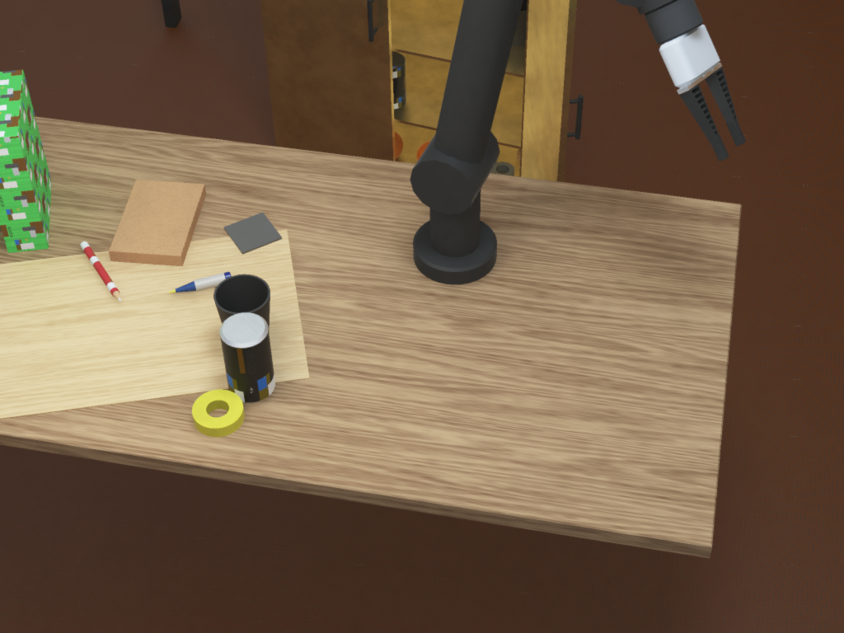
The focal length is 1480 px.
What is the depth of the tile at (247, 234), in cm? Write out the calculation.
True span ≈ 6.8 cm
Edge pixels: (232, 240), (272, 225)
Span in the image = √((272 − 232)² + (240 − 225)²) = 43 px
Distance = focal length × true span / span in the image = 1480 × 6.8 / 43 = 234.0 cm
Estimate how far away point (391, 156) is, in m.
3.437
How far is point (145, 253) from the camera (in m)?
2.258
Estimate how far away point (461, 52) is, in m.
1.956
